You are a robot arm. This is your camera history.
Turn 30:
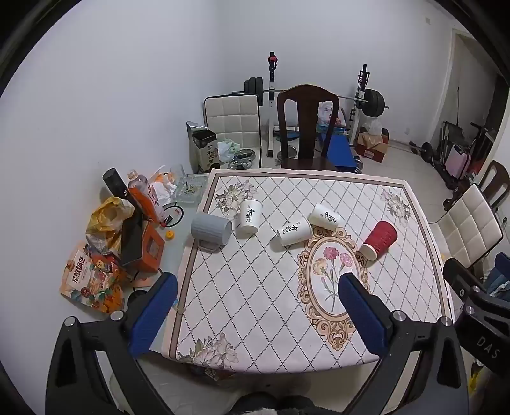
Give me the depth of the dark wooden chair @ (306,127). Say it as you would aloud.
Forty-eight inches
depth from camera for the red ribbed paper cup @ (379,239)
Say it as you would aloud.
Nineteen inches
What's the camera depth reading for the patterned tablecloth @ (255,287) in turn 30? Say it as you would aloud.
Twenty inches
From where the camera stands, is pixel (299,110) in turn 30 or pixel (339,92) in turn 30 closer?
Pixel (299,110) in turn 30
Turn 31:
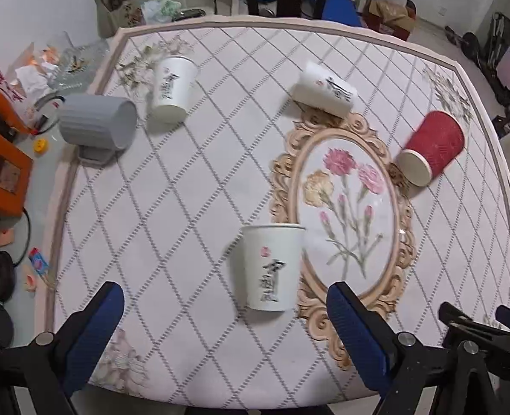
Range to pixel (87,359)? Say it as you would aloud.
Three inches
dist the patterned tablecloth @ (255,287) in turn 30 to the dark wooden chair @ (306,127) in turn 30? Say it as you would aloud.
Forty-four inches
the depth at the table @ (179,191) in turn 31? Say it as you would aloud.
Fourteen inches
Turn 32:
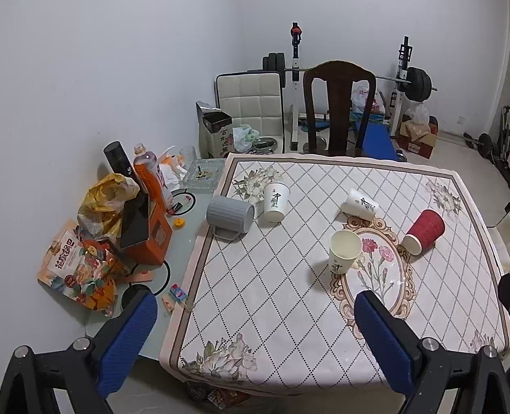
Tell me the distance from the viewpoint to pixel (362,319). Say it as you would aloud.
Four inches
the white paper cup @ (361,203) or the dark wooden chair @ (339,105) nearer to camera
The white paper cup
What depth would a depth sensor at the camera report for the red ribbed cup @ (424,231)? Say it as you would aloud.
Twenty inches
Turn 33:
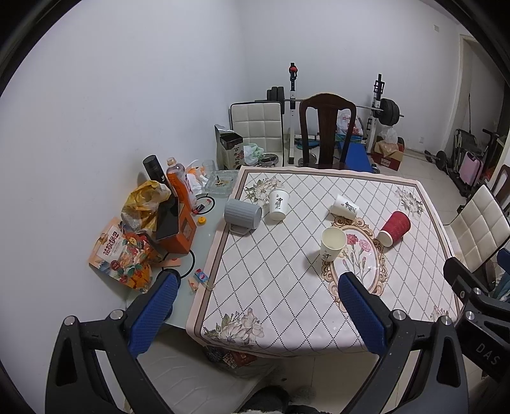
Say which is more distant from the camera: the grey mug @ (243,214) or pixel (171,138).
Pixel (171,138)
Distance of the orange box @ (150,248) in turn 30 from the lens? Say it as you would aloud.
Twenty inches
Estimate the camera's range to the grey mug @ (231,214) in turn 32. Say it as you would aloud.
Twenty-four inches
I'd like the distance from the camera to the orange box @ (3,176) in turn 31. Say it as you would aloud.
Eleven inches
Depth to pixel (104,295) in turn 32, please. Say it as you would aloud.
Nineteen inches
